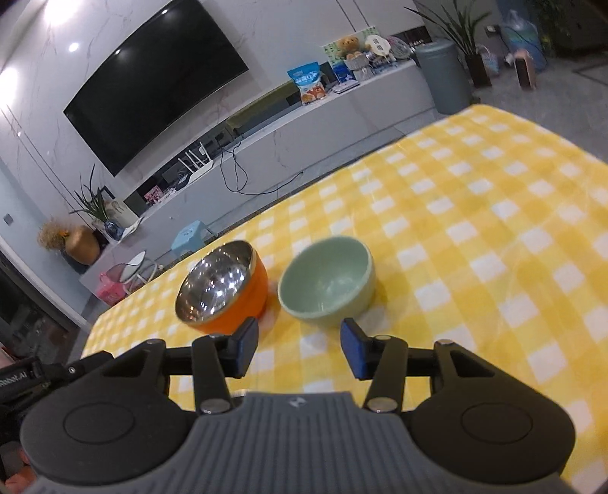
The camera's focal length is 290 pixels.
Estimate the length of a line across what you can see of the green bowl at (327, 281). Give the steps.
True size ≈ 9.4 cm
Edges: (280, 303), (374, 262)
Size in the image = sqrt((374 - 280)^2 + (303 - 262)^2) = 103 px
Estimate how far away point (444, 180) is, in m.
0.334
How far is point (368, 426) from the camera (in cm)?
4.9
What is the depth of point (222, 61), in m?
1.291
